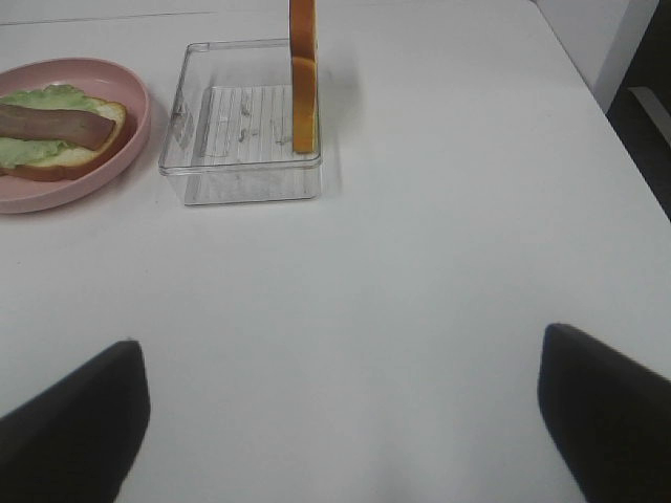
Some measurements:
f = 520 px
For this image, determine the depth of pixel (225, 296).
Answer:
15.5 in
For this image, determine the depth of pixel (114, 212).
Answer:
17.9 in
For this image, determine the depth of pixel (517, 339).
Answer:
14.3 in
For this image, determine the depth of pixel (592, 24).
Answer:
21.1 in
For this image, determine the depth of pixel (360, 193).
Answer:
18.1 in
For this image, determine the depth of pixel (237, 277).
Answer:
16.0 in
